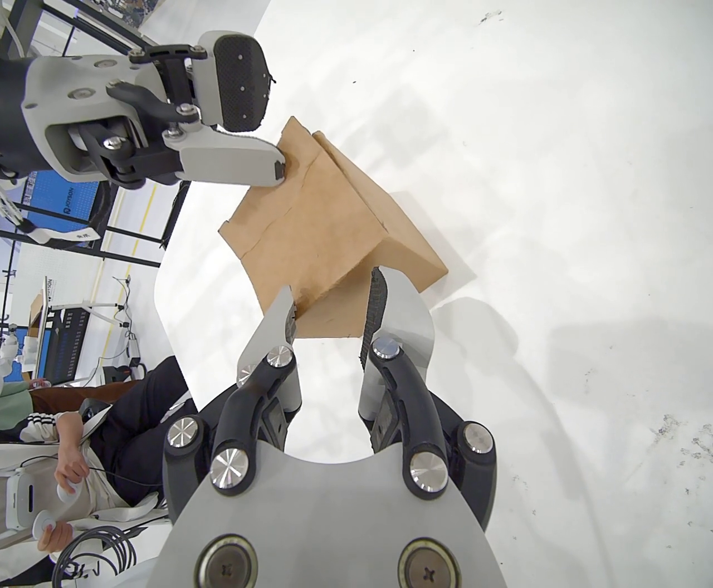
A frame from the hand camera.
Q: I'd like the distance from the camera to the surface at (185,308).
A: about 385mm
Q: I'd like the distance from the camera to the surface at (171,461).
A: about 65mm
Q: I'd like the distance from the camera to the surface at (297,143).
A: about 136mm
